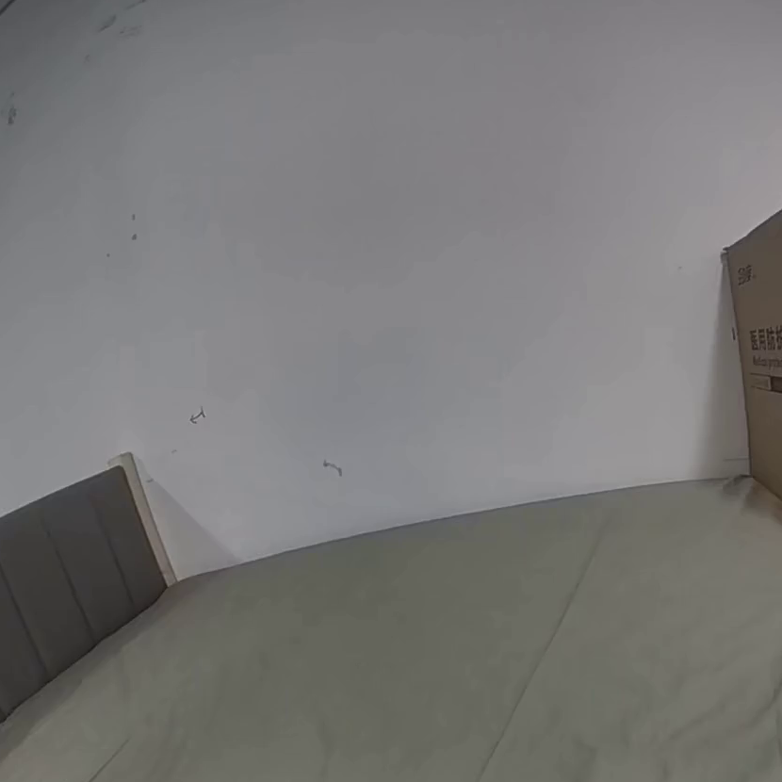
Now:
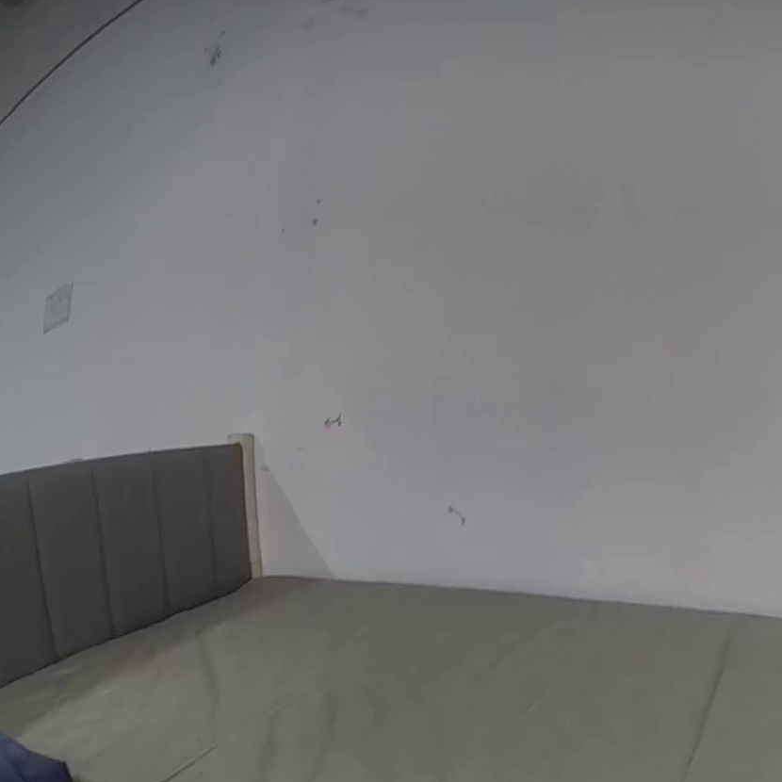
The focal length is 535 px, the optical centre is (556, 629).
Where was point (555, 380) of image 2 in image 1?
[389, 311]
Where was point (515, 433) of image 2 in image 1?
[365, 374]
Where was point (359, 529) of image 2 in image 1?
[248, 510]
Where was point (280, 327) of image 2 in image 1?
[128, 345]
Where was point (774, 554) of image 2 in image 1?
[650, 421]
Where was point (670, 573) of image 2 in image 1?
[549, 466]
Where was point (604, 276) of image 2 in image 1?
[412, 199]
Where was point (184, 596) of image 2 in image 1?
[105, 625]
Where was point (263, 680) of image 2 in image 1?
[170, 672]
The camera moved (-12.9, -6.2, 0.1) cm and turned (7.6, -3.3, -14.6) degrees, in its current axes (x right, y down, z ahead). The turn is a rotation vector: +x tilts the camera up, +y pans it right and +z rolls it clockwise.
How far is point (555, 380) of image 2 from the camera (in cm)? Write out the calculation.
In image 1: (389, 311)
Lens distortion: too large to triangulate
Depth by eye ~ 107.0 cm
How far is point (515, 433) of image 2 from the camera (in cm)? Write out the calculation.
In image 1: (365, 374)
Lens distortion: too large to triangulate
Depth by eye ~ 112.2 cm
